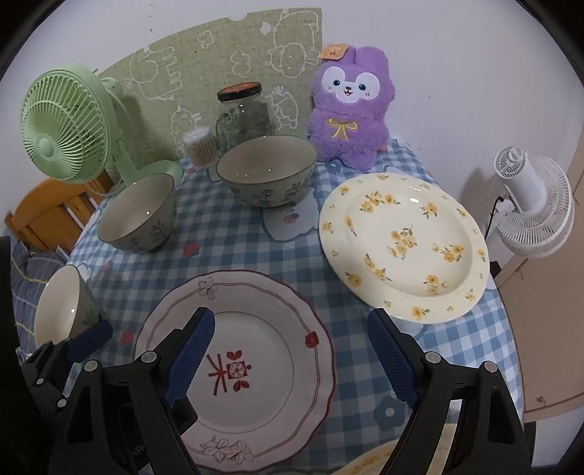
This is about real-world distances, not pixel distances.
distance between pixel <164, 163> and pixel <112, 227> ... 8.2 inches
depth at pixel <415, 263> ... 8.6 inches
depth diff pixel <164, 163> - pixel <112, 227> ... 5.9 inches
3D distance between pixel <349, 197> and pixel <415, 263> ... 4.2 inches
Euclidean distance pixel <108, 235> to pixel <139, 257> ... 2.3 inches
depth at pixel <399, 133> ... 15.7 inches
farther from lens, pixel <108, 235> or pixel <139, 257> ... pixel <139, 257>
